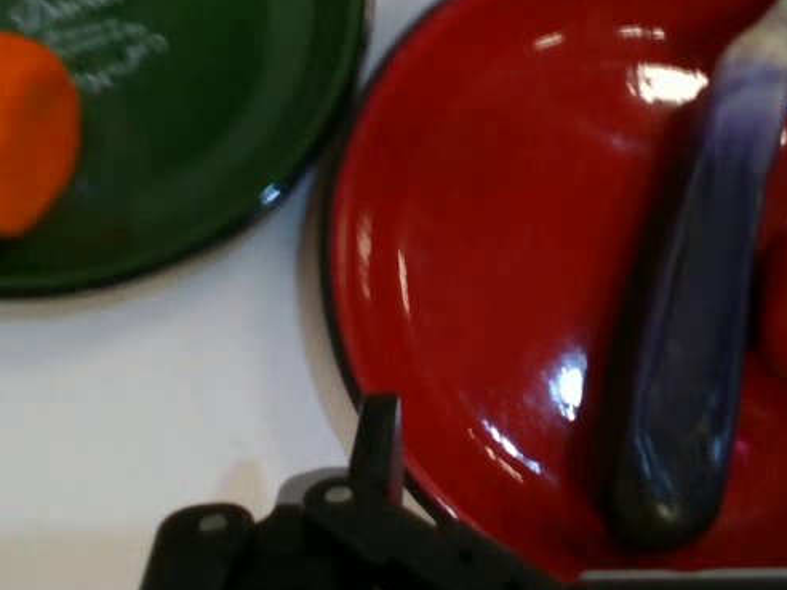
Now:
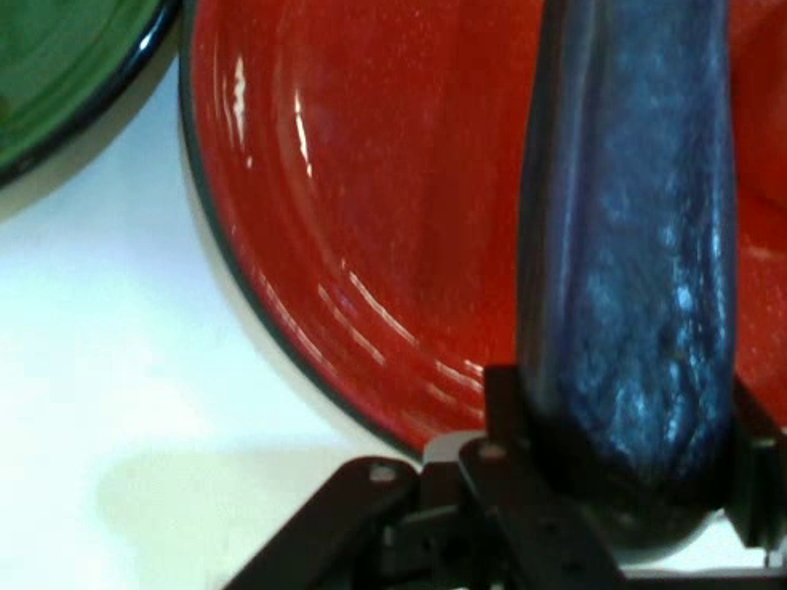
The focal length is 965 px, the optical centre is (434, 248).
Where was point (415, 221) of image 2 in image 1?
[483, 348]
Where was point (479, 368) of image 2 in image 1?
[524, 480]
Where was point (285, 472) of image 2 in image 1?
hidden
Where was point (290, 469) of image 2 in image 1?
hidden
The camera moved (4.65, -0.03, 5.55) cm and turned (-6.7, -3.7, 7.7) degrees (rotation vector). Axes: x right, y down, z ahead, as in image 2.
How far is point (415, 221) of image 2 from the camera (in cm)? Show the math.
Match in image 1: (483, 348)
Lens distortion: small
Corrected for the turn = (483, 348) rotated by (6.7, 3.7, -7.7) degrees = (551, 224)
Parallax in x = 551 - 415 = 136 px
Pixels from centre = 551 - 434 = 117 px
Depth = (focal length · move right - pixels from centre · move ahead) / parallax = (965 · 4.65 - 117 · 5.55) / 136 = (4487.25 - 649.35) / 136 = 3837.9 / 136 = 28.2 cm
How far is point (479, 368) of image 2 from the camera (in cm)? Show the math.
Match in image 1: (524, 480)
Lens distortion: small
Corrected for the turn = (524, 480) rotated by (6.7, 3.7, -7.7) degrees = (607, 347)
Parallax in x = 607 - 479 = 128 px
Pixels from centre = 607 - 434 = 173 px
Depth = (focal length · move right - pixels from centre · move ahead) / parallax = (965 · 4.65 - 173 · 5.55) / 128 = (4487.25 - 960.15) / 128 = 3527.1 / 128 = 27.6 cm
